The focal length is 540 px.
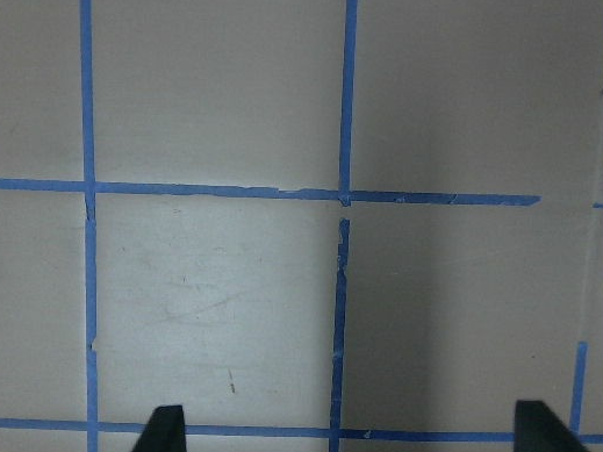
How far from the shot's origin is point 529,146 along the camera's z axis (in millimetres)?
501

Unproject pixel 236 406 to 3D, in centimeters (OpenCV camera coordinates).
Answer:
(-6.5, 17.9, 53.7)

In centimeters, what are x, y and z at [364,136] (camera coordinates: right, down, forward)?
(5.8, -8.3, 49.9)

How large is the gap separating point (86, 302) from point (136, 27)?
0.864ft

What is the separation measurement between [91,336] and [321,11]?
1.240 feet

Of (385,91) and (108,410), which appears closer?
(385,91)

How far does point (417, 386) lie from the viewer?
535mm

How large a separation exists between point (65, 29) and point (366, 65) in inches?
10.82

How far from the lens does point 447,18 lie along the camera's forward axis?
0.484m

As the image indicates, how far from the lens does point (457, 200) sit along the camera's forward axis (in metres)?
0.508

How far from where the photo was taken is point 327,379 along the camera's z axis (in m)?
0.533

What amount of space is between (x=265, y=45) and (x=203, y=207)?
0.159m

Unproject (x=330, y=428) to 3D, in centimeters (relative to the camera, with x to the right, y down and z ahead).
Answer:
(2.9, 20.2, 54.1)

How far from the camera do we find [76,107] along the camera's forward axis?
49.5 centimetres

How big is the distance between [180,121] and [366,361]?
0.292 meters

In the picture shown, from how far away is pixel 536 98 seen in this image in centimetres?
49.4

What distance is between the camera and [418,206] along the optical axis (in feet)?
1.668

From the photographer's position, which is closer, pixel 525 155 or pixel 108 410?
pixel 525 155

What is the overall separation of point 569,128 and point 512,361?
9.13 inches

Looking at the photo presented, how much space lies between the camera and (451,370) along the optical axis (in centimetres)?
53.2
